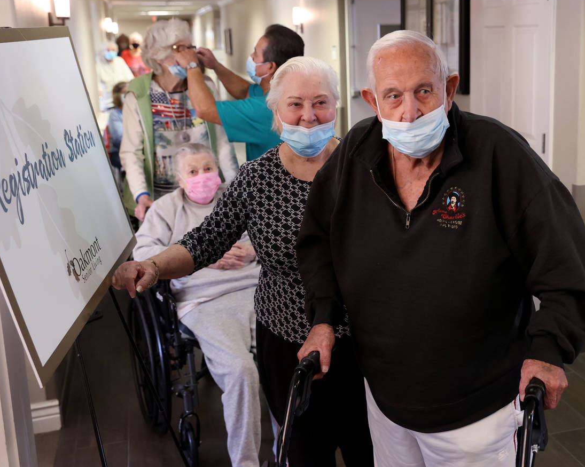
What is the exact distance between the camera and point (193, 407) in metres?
2.41

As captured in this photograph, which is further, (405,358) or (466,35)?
(466,35)

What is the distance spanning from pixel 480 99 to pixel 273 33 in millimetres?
1528

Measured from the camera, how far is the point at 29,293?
110 cm

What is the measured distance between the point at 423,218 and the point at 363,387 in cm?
64

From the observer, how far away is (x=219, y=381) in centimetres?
228

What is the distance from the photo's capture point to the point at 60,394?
2941mm

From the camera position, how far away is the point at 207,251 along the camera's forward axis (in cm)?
169

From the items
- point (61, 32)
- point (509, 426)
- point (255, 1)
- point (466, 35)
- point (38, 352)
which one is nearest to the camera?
point (38, 352)

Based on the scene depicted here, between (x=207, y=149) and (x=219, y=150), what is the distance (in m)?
0.53

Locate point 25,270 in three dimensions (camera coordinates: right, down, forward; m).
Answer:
(-0.45, 0.06, 1.10)

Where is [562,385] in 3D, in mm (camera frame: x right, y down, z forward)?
(448, 251, 1086)

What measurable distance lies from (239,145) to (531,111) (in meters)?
7.56

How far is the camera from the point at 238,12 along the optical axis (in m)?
12.8

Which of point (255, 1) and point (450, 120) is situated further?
point (255, 1)

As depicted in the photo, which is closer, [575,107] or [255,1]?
[575,107]

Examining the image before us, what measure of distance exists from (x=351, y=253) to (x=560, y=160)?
214 cm

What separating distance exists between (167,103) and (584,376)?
2329 millimetres

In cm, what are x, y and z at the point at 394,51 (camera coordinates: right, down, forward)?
(19, -34, 122)

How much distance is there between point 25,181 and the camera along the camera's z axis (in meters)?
1.19

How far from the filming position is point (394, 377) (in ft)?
4.37

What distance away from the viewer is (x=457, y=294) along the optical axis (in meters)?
1.20

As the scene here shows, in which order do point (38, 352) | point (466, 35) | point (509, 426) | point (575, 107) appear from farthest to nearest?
point (466, 35) → point (575, 107) → point (509, 426) → point (38, 352)
